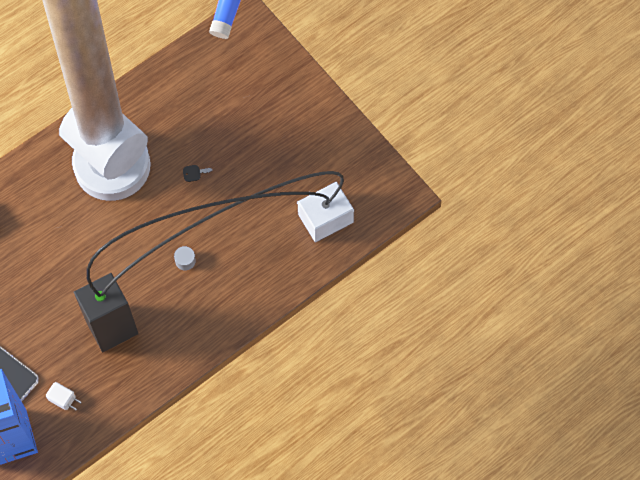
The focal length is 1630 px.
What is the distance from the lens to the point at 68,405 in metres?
2.48

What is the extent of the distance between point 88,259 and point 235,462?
0.91m

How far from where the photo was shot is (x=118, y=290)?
2.42 m

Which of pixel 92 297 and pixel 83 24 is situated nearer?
pixel 83 24

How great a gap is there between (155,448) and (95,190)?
0.93m

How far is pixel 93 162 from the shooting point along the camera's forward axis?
2.52 metres

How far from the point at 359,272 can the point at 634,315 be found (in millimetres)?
596

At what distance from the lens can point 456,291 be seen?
3505 millimetres

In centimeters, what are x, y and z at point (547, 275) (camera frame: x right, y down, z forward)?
(49.2, 7.7, 351.7)

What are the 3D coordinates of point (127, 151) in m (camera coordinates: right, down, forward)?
(-0.299, -0.137, 2.526)

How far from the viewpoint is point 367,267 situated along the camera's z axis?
3529mm

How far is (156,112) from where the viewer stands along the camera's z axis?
2.69 meters

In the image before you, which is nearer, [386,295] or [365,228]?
[365,228]

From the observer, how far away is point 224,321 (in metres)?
2.54

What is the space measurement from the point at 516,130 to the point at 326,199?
1.21m

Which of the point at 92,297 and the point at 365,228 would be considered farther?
the point at 365,228

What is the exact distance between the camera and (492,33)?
3751mm
